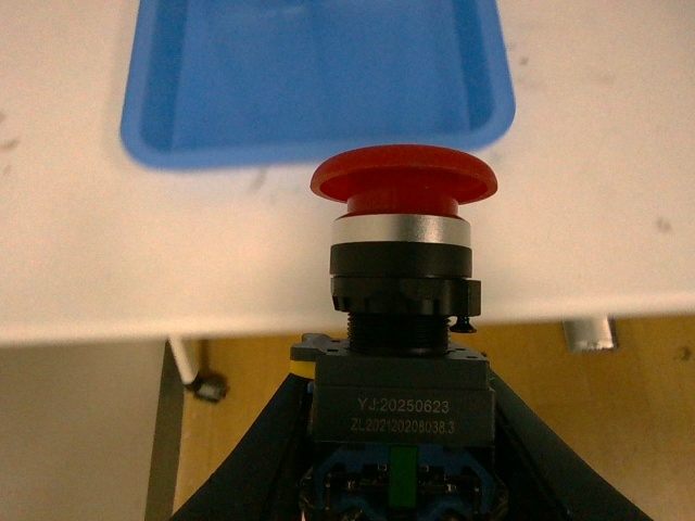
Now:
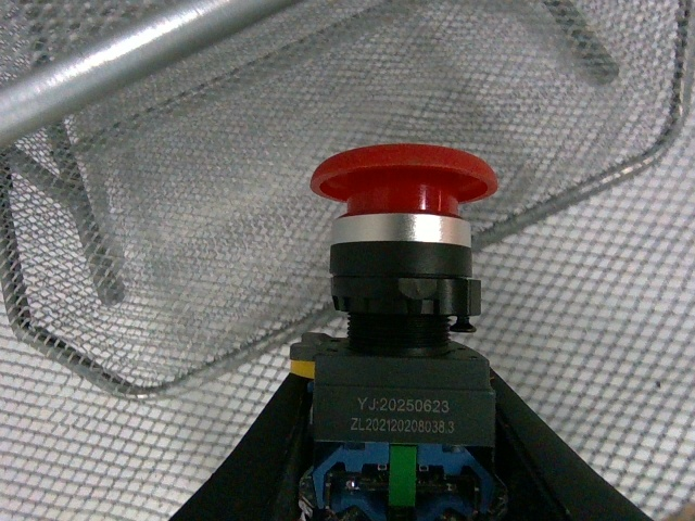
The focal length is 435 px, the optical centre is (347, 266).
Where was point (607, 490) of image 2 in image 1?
on the gripper
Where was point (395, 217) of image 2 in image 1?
moved
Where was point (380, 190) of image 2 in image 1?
moved
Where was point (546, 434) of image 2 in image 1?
on the gripper
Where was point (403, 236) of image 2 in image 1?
moved
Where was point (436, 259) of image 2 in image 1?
moved
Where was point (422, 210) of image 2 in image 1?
moved
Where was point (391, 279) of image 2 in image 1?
moved
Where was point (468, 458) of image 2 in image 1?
on the gripper
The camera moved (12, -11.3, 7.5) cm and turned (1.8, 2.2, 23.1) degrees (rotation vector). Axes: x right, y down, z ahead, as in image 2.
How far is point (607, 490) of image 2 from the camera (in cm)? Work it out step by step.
Match in image 1: it moves with the camera, so can't triangulate
Estimated depth ≈ 6.3 cm
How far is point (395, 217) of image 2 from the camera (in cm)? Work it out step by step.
Match in image 1: it moved, so can't triangulate
Estimated depth ≈ 7.8 cm
